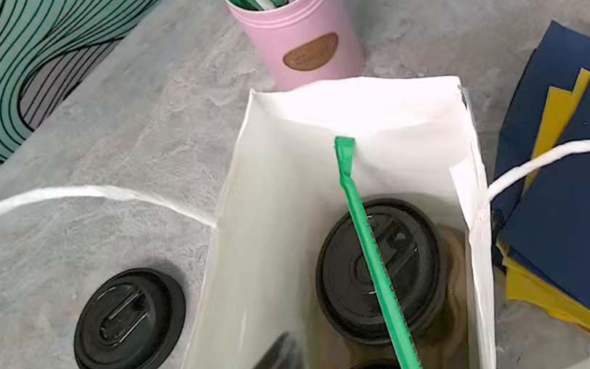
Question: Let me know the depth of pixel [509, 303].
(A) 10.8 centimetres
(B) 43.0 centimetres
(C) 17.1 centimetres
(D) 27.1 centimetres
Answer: B

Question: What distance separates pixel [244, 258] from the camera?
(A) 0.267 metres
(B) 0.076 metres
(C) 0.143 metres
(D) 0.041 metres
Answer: A

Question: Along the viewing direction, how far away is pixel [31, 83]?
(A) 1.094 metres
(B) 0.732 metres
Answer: B

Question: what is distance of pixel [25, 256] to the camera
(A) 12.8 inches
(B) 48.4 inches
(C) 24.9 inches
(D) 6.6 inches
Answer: C

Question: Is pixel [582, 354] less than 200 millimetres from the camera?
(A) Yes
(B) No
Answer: B

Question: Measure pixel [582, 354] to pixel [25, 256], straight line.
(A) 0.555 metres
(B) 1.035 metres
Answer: A

